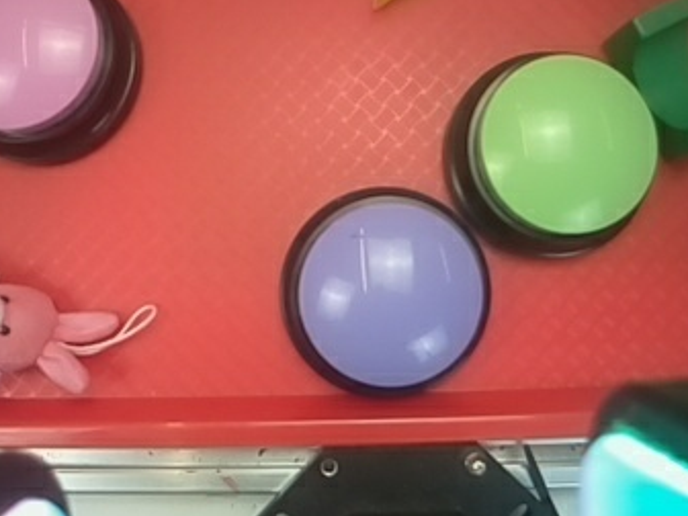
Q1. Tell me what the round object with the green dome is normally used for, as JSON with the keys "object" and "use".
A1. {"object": "green push button", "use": "being pressed to trigger something, such as a sound or a signal"}

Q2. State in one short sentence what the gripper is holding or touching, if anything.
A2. The gripper does not appear to be holding or touching anything.

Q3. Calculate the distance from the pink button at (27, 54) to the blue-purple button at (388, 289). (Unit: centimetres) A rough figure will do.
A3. Estimated: 17 cm.

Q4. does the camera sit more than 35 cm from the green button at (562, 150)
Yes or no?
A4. No.

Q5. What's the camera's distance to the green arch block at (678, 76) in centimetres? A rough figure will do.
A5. Depth: 29 cm.

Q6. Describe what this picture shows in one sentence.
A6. A red textured surface seen from above holds three domed buttons in pink, blue-purple and green with black bases, along with a pink plush toy with a loop of cord and a green object at the right edge.

